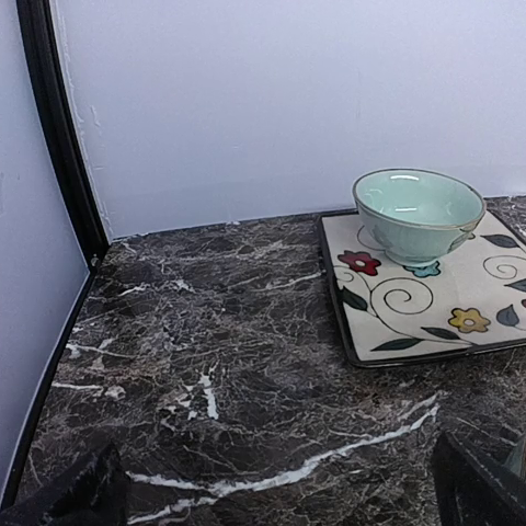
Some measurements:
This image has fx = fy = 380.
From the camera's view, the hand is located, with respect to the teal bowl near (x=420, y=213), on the left.
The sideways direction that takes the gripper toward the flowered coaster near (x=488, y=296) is right.
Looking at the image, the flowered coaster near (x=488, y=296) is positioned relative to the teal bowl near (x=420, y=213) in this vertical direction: down.
